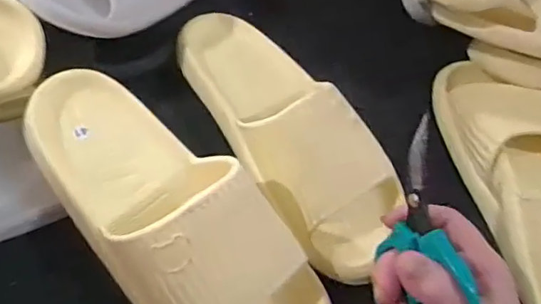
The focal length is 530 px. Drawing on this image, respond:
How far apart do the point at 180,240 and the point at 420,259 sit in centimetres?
14.3

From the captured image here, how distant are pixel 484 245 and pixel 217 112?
0.715ft

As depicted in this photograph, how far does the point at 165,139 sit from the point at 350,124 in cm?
14.8

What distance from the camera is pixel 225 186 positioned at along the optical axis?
0.337m

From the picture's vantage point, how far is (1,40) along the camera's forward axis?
1.192 feet

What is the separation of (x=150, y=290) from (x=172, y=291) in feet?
0.055

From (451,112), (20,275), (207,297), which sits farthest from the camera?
(20,275)

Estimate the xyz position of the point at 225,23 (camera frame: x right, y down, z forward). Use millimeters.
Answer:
(-45, -123, 499)

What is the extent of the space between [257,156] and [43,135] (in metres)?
0.161

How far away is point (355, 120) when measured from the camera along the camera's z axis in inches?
17.05

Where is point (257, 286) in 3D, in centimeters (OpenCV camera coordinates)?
(-1.1, 8.6, 34.5)

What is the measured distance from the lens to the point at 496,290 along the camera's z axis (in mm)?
357

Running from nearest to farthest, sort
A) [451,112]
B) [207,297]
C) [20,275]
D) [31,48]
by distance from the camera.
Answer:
[207,297] → [31,48] → [451,112] → [20,275]

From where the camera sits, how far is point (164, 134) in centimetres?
38.8

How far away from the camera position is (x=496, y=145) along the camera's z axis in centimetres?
42.6

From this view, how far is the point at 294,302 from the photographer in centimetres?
38.2

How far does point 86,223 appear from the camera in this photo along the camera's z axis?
1.147 ft

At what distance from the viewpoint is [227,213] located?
0.337 meters

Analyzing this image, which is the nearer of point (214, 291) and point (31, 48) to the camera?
point (214, 291)

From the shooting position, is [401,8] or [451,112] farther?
[401,8]

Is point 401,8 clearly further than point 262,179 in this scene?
Yes

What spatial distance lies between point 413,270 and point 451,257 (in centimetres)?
2.4

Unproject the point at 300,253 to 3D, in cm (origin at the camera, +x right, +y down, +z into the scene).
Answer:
(1.8, 7.0, 37.4)
